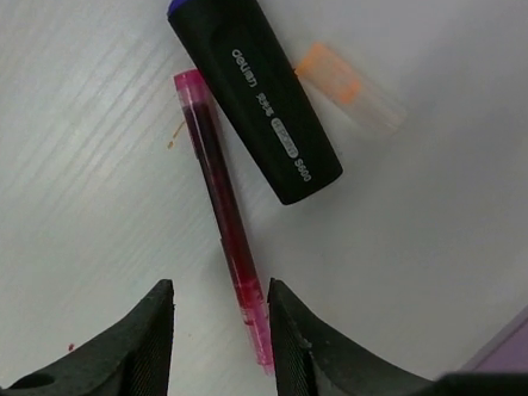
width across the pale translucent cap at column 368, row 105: 0.5 inches
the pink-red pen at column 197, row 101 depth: 6.3 inches
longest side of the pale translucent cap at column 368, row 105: 1.6 inches
